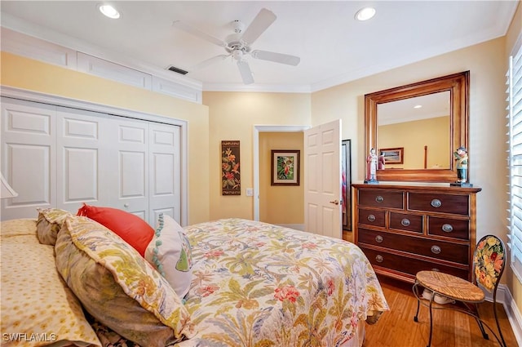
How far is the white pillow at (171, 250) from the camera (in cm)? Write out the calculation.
Endpoints: (161, 213), (182, 298)
Real size ~ 37.3 cm
Size in pixels = sqrt((182 - 161)**2 + (298 - 213)**2) = 88 px
Focal length ~ 220 px
Distance = focal length * real size / size in pixels = 220 * 37.3 / 88 = 93.2 cm
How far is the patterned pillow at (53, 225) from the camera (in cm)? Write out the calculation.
Endpoints: (52, 208), (52, 245)
Real size ~ 18.6 cm
Size in pixels = 245 - 208 = 37 px
Distance = focal length * real size / size in pixels = 220 * 18.6 / 37 = 110.6 cm
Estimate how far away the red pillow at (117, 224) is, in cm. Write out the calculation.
Endpoints: (82, 204), (148, 245)
Real size ~ 38.7 cm
Size in pixels = sqrt((148 - 82)**2 + (245 - 204)**2) = 78 px
Distance = focal length * real size / size in pixels = 220 * 38.7 / 78 = 109.2 cm
